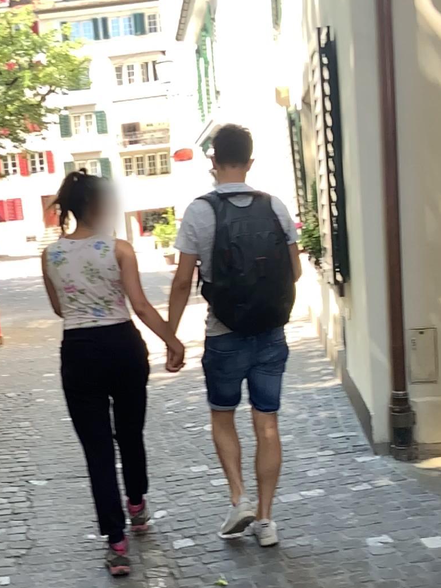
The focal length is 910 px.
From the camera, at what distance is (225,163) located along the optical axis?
364 cm

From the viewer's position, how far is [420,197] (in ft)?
15.9

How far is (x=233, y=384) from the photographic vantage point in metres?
3.76

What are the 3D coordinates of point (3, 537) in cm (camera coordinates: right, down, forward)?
(-102, 115, 419)

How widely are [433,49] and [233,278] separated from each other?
1.96m

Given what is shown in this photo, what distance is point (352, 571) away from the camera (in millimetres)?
3527

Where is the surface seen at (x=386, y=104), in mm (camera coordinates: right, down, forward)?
(837, -957, 4777)

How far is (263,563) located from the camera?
12.1 ft

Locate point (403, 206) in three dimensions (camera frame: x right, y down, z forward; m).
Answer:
(0.95, -0.45, 4.86)

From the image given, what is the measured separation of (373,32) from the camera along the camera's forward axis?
4.78m

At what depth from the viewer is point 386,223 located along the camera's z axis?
15.9 feet

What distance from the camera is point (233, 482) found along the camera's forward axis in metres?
3.95

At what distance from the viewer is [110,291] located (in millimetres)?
3771
